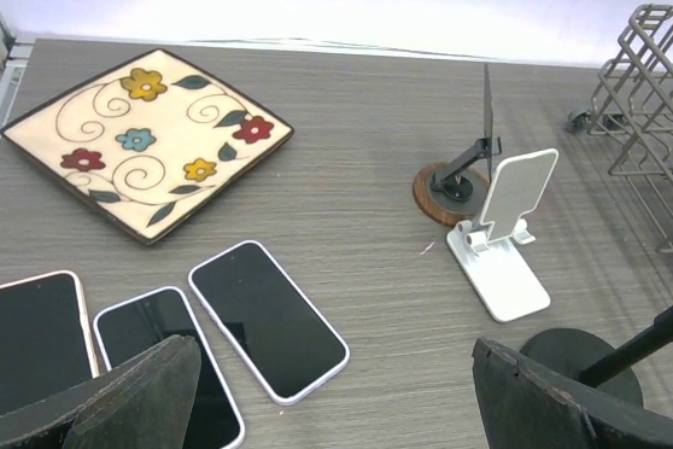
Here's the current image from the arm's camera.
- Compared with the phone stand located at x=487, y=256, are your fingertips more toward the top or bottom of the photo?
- bottom
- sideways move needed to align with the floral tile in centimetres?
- left 19.8 cm
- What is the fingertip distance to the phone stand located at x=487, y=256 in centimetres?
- 35.8 cm
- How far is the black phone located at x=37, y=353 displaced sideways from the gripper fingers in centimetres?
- left 23.1 cm
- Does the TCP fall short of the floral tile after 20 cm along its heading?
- yes
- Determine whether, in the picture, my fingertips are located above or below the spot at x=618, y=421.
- above
